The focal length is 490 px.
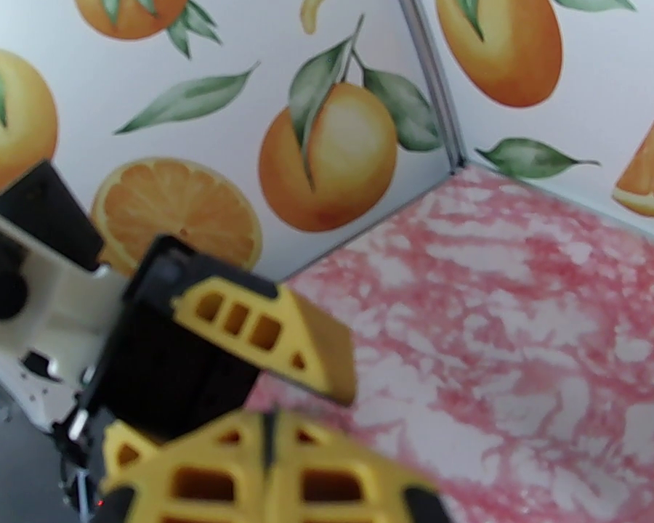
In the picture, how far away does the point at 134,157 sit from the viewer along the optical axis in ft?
2.329

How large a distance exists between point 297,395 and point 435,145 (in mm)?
584

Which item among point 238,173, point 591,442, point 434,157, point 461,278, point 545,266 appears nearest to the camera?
point 591,442

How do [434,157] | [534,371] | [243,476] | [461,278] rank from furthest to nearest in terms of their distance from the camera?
[434,157]
[461,278]
[534,371]
[243,476]

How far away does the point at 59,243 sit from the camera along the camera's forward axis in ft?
0.689

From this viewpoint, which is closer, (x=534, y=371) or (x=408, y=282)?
(x=534, y=371)

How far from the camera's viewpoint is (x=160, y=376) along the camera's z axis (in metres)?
0.178

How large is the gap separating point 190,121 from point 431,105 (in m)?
0.465

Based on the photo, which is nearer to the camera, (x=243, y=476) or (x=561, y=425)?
(x=243, y=476)

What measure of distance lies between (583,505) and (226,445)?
425 millimetres

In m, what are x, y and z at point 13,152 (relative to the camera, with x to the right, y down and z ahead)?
(-0.481, -0.156, 0.618)

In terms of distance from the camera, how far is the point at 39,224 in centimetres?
20.1

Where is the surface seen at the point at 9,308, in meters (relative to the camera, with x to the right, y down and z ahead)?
(-0.095, 0.018, 0.124)

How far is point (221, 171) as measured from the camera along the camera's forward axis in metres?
0.781

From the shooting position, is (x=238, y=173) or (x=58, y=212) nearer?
(x=58, y=212)

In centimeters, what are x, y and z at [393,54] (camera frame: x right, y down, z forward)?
(12.8, -37.1, 82.3)

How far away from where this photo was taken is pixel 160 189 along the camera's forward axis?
0.749 metres

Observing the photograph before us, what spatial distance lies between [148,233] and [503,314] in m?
0.565

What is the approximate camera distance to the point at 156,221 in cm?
76.8

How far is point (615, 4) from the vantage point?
0.435 meters

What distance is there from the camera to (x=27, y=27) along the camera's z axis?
21.63 inches

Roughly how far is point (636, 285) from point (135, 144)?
752 mm

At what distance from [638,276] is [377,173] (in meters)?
0.533
